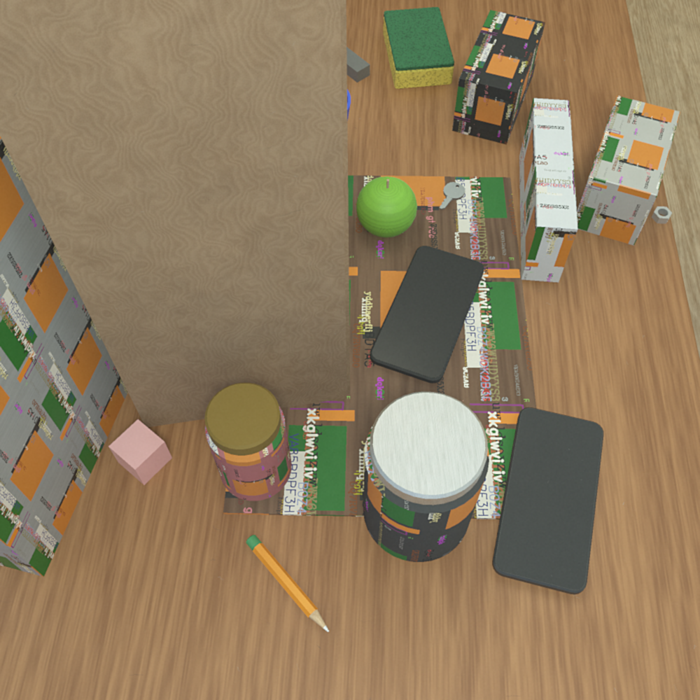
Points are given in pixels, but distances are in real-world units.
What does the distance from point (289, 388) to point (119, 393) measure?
15.4 centimetres

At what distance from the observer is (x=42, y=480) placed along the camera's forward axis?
1.987 feet

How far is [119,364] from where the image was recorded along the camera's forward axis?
2.027ft

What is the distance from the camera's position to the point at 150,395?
66.4 centimetres

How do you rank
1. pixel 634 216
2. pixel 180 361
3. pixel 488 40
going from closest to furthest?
1. pixel 180 361
2. pixel 634 216
3. pixel 488 40

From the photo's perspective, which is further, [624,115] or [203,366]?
[624,115]

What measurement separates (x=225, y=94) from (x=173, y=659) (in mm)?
421

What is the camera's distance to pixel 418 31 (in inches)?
37.38

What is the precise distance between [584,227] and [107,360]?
48.9 cm

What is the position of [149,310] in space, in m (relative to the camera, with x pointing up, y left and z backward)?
(0.028, 0.142, -0.566)

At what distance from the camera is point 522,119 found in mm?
916

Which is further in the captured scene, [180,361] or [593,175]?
[593,175]

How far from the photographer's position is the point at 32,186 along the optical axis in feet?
1.481

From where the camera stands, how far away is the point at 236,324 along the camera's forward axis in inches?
23.54

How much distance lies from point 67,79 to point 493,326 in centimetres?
47.3

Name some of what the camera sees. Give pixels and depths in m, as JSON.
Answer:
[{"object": "jar", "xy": [248, 441], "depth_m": 0.587}, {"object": "nut", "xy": [663, 212], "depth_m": 0.837}]

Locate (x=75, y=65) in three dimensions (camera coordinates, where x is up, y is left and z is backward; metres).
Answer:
(0.139, 0.133, -0.390)

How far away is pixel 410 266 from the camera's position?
0.792m
